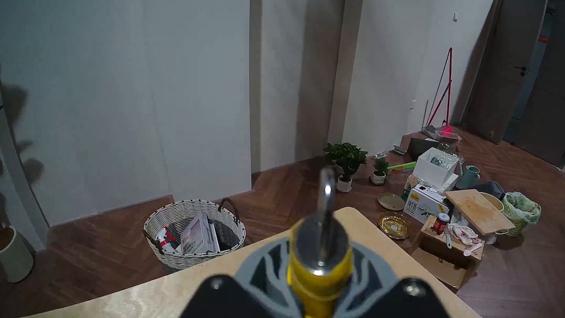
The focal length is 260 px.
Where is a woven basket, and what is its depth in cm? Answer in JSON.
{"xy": [180, 213], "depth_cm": 110.4}
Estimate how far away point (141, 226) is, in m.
1.36
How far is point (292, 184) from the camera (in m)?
1.86
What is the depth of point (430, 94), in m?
2.89
